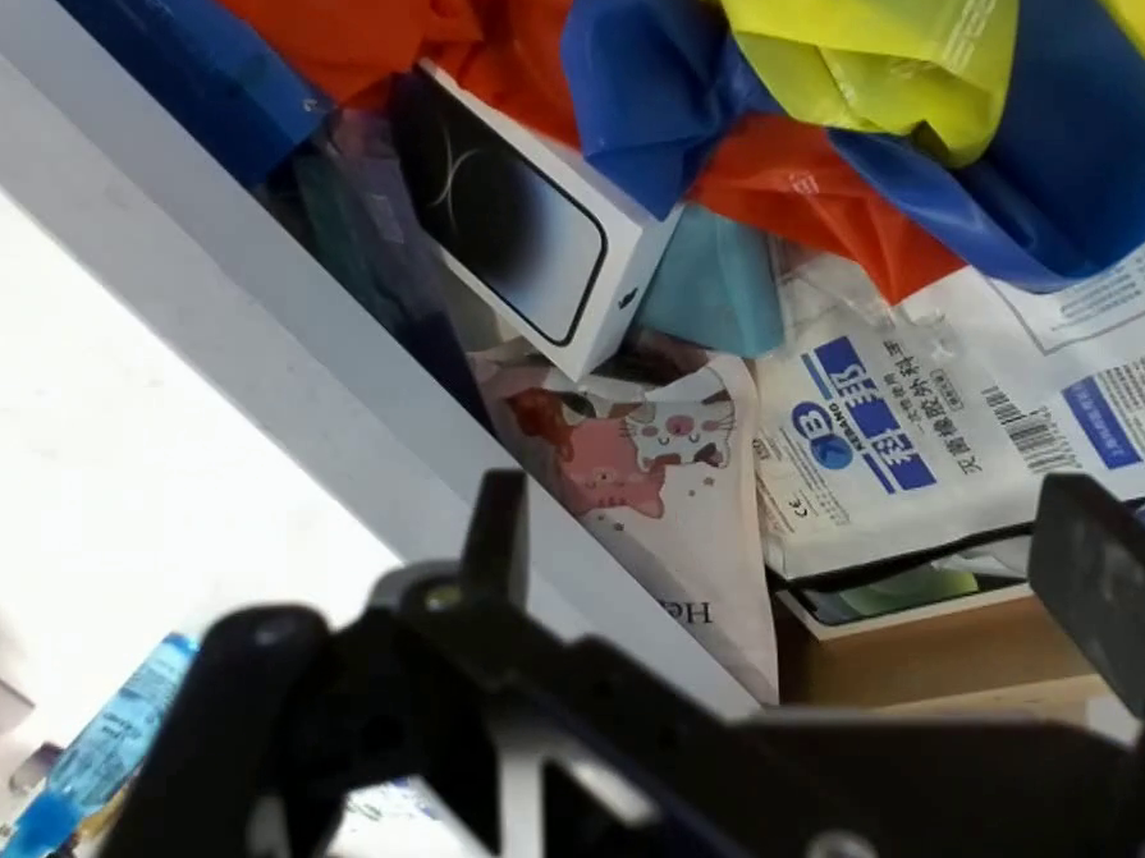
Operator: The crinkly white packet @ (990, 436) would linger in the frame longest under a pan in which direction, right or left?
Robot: Right.
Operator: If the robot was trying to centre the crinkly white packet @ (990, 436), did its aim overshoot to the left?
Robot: Yes.
